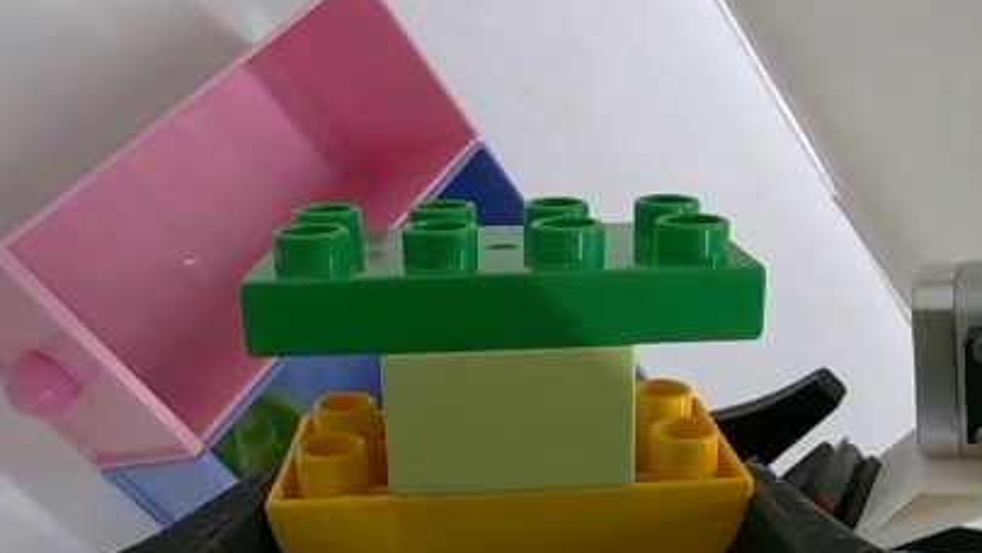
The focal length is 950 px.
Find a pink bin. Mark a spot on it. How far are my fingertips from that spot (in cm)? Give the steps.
Where the fingertips would meet: at (512, 483), depth ≈ 14.9 cm
Pink bin: at (231, 248), depth ≈ 35.5 cm
Ahead = object depth - fingertip depth = 35.5 - 14.9 = 20.6 cm
Right of the fingertips ≈ -11.3 cm
Down from the fingertips ≈ -6.5 cm
Distance = √(ahead² + right² + down²) = √(20.6² + (-11.3)² + (-6.5)²) = 24.4 cm
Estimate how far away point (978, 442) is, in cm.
21.7
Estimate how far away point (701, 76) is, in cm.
61.1
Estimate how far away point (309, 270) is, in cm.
11.3
